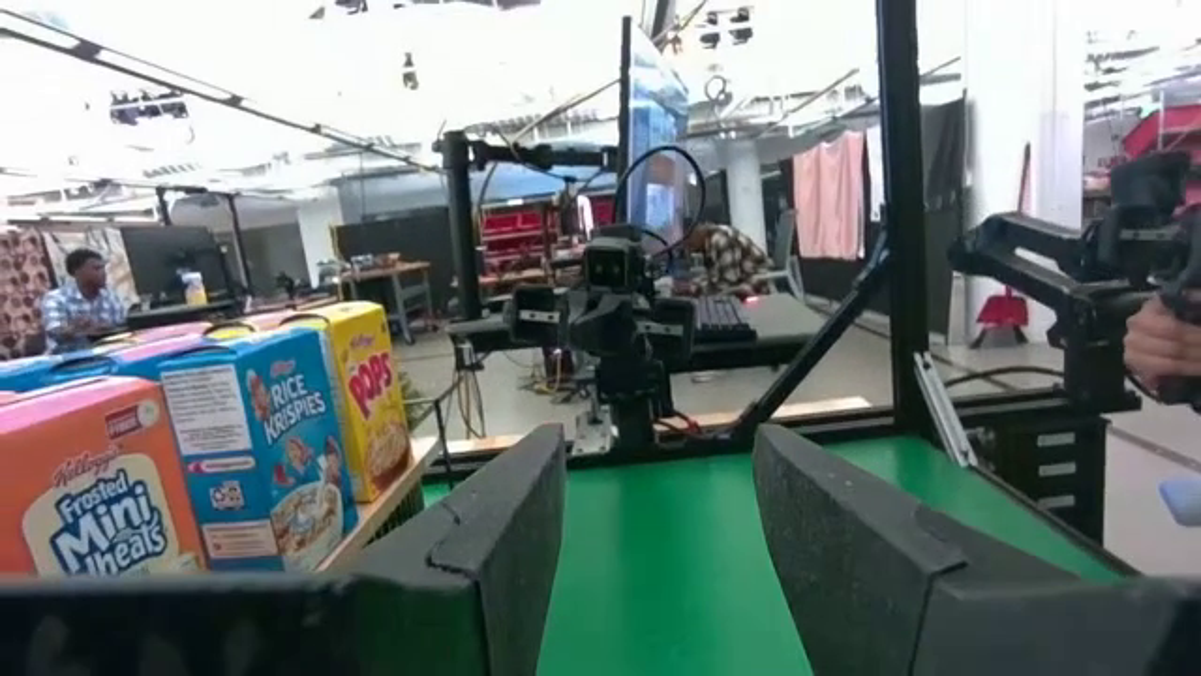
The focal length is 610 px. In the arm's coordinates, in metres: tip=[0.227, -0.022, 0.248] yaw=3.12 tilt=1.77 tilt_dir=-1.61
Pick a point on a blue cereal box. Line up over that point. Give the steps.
Blue cereal box: pixel (252, 410)
Going straight down, the gripper lands: below the image
Gap right in the image ~ -0.180 m
Gap up in the image ~ 0.169 m
Image right, in the arm's axes = (cos(yaw), sin(yaw)) = (cos(3.12), sin(3.12)) = (-1.000, 0.022)
Image up, in the arm's axes = (-sin(yaw), cos(yaw)) = (-0.022, -1.000)
Move = gap right * image right + gap up * image up = -0.180 * (-1.000, 0.022) + 0.169 * (-0.022, -1.000) = (0.176, -0.173) m
Goal = tip + move = (0.227, -0.022) + (0.176, -0.173) = (0.403, -0.195) m
Length of the move = sqrt(0.176**2 + (-0.173)**2) = 0.247 m
Already lined up (within 0.02 m)? 0.247 >= 0.02, so no
